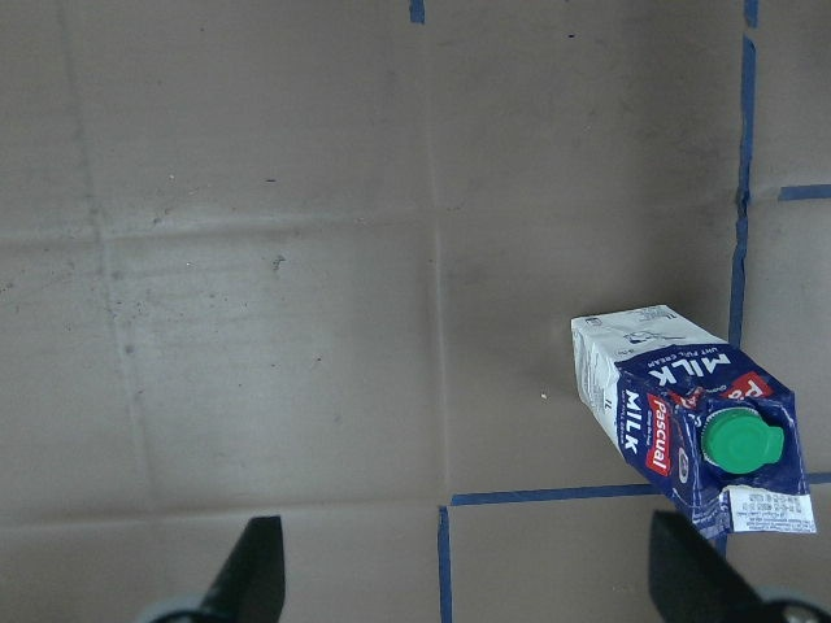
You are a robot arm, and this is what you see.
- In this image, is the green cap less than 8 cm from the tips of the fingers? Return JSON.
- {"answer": false}
